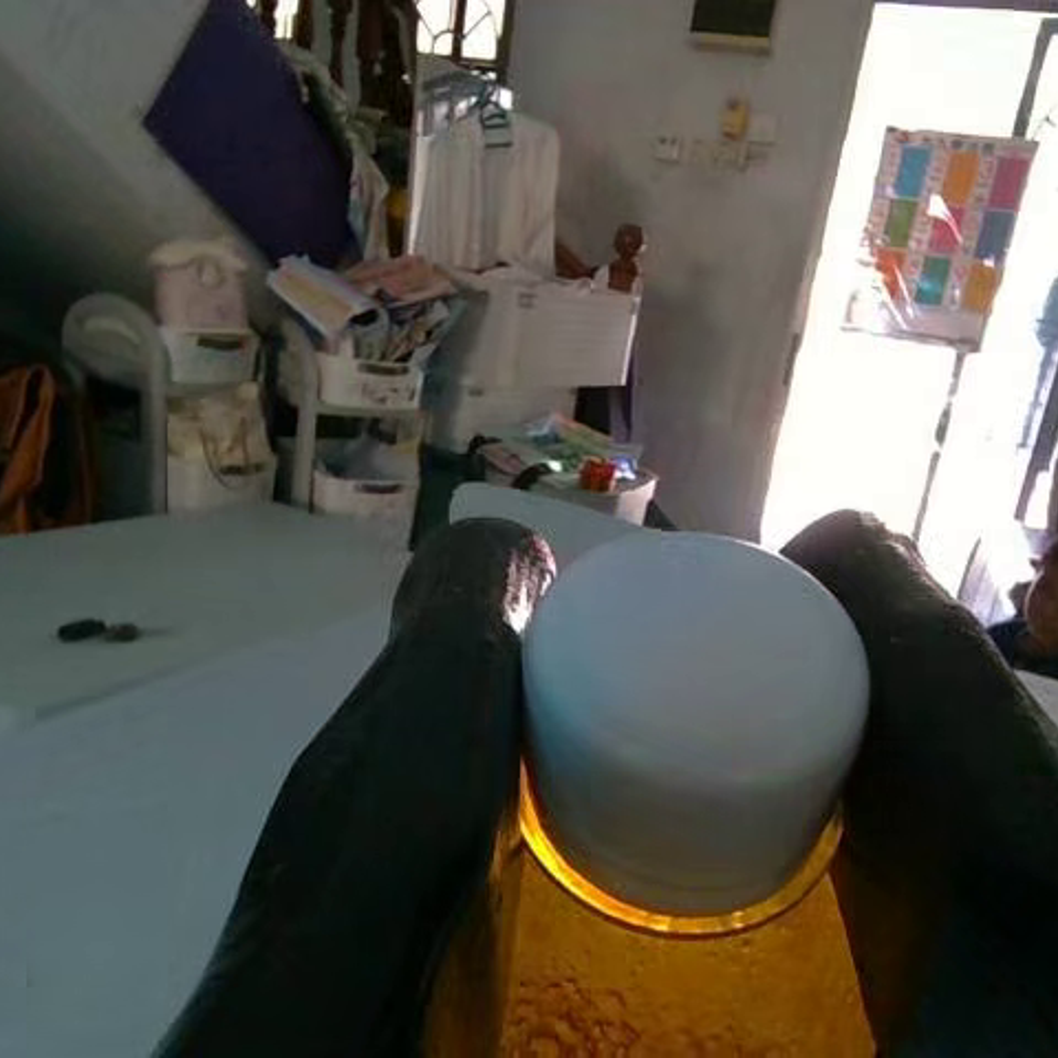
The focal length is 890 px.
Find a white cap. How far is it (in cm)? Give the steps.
Location: (695, 673)
Endpoints: (696, 534), (696, 915)
Size in pixels = 915 - 534 = 381 px
Actual size ≈ 3.1 cm
Depth = focal length × actual size / size in pixels = 890 × 3.1 / 381 = 7.2 cm
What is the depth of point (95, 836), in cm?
30.9
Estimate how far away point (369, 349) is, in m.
1.47
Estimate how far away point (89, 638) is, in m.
0.94
